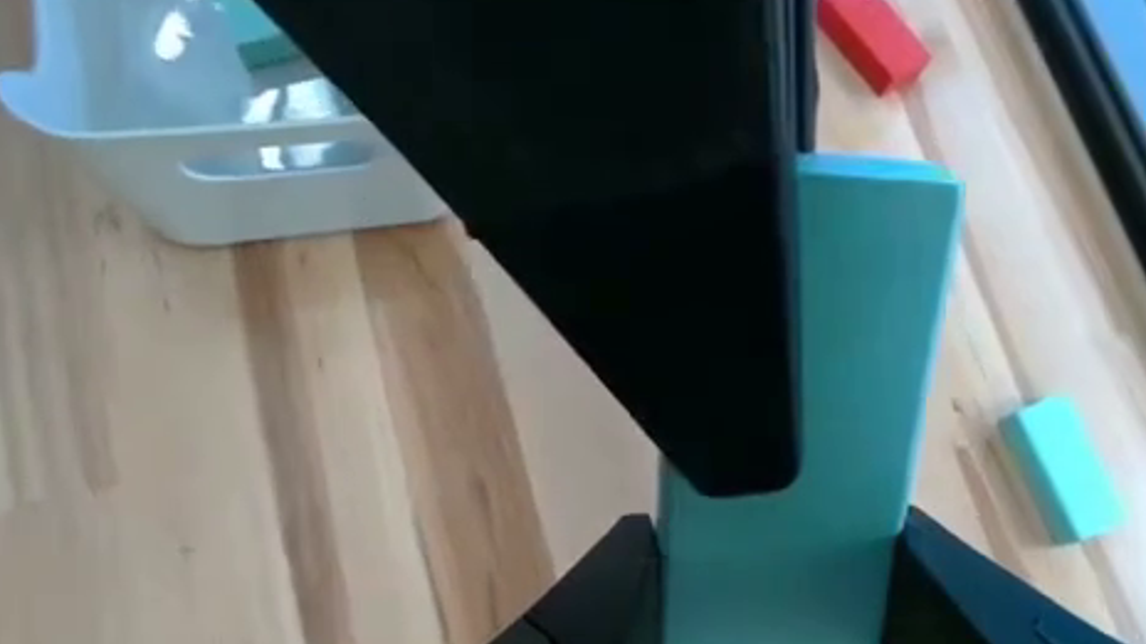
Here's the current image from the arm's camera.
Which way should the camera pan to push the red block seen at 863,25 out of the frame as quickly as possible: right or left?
Left

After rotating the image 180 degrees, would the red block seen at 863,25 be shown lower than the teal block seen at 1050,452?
Yes

